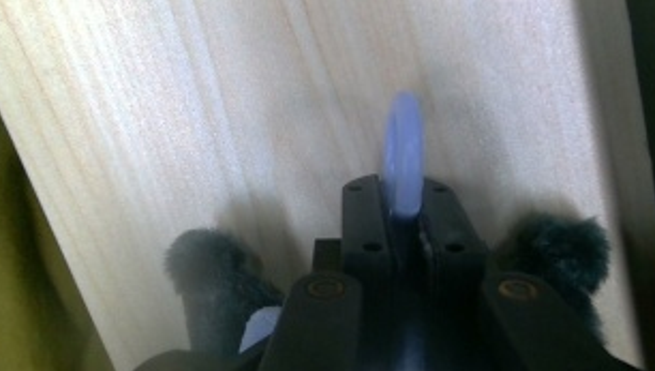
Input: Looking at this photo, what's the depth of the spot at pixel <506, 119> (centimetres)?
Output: 10 cm
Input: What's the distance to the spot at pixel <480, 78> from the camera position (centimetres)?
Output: 10 cm
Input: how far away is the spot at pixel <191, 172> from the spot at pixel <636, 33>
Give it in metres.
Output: 0.10 m
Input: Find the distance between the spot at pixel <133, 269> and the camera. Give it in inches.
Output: 5 in
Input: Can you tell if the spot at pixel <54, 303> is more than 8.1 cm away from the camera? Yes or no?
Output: yes
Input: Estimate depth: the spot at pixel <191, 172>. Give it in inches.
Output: 5 in
